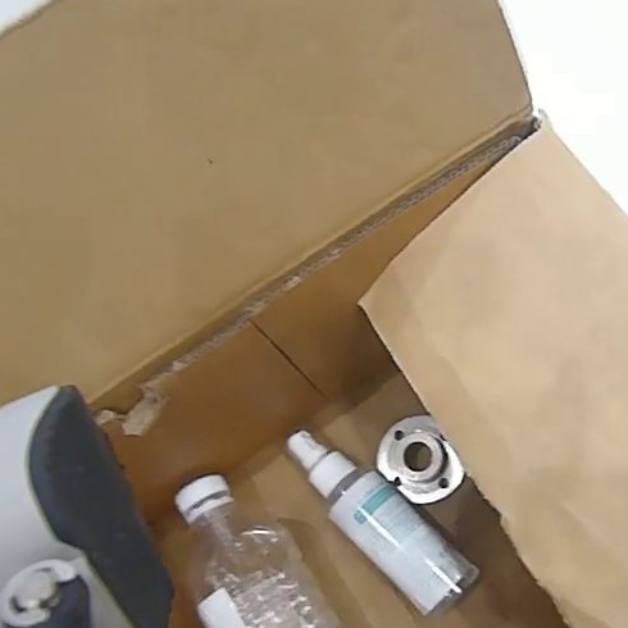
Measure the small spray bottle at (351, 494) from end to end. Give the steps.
True size ~ 14.6 cm
Edges: (292, 435), (458, 600)
Apparent size = sqrt((458 - 292)**2 + (600 - 435)**2) = 234 px
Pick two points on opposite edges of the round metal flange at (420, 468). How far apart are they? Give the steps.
True size ~ 5.7 cm
Edges: (393, 424), (440, 500)
Apparent size = sqrt((440 - 393)**2 + (500 - 424)**2) = 89 px
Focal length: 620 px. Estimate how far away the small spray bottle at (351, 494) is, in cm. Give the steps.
Distance from the camera = focal length * true size / apparent size = 620 * 14.6 / 234 = 38.7 cm
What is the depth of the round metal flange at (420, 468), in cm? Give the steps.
Distance from the camera = focal length * true size / apparent size = 620 * 5.7 / 89 = 39.7 cm
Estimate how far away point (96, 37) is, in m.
0.197
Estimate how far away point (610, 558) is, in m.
0.254
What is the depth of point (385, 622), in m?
0.377
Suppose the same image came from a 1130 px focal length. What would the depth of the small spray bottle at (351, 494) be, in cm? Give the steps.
Distance from the camera = focal length * true size / apparent size = 1130 * 14.6 / 234 = 70.5 cm
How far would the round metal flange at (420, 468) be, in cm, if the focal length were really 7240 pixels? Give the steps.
Distance from the camera = focal length * true size / apparent size = 7240 * 5.7 / 89 = 463.7 cm
